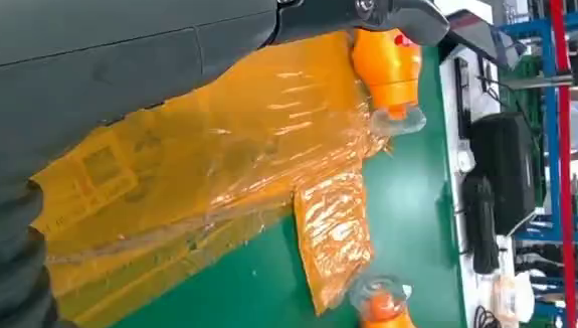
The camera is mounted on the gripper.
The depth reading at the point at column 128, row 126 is 25.4 cm.
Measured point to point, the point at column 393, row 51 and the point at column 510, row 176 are 52.4 cm apart.
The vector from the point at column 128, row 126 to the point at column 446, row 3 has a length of 72.3 cm.
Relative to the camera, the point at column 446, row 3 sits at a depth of 78.7 cm.
